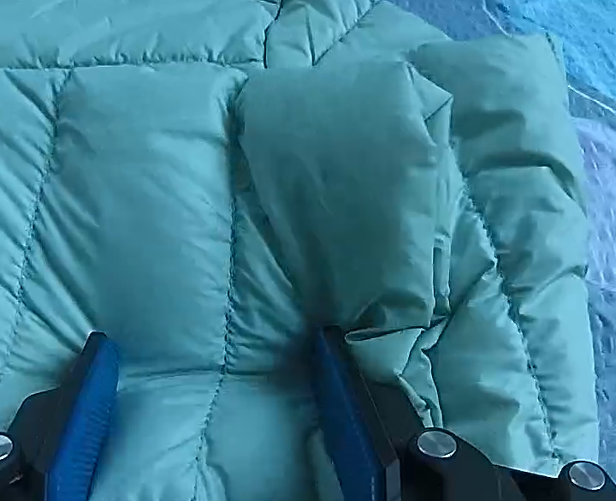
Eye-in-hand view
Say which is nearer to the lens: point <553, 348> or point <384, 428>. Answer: Point <384, 428>
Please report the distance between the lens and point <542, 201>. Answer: 12.5 centimetres
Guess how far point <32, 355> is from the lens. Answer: 10.1 centimetres
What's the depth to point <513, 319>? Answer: 11.3 centimetres
